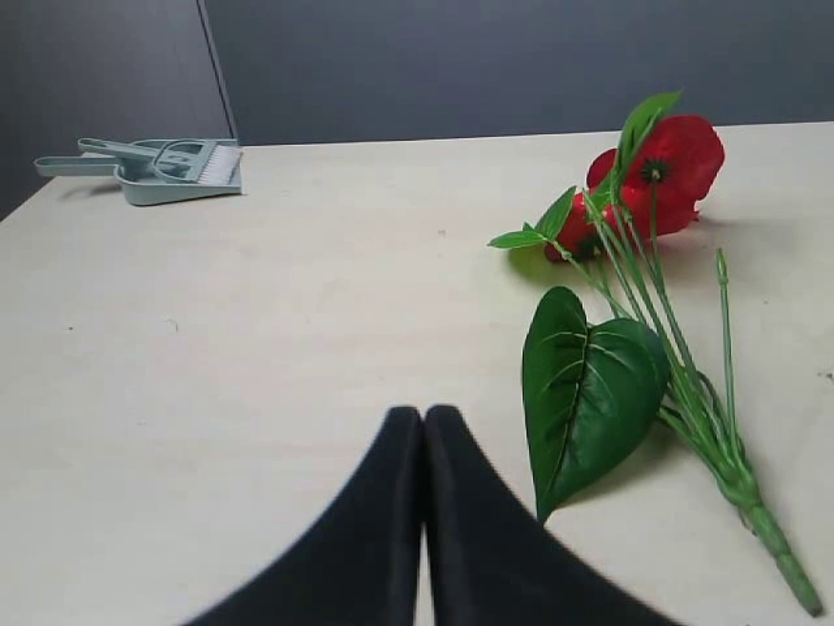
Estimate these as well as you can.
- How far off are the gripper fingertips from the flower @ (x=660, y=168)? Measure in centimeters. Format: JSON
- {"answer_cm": 37.8}
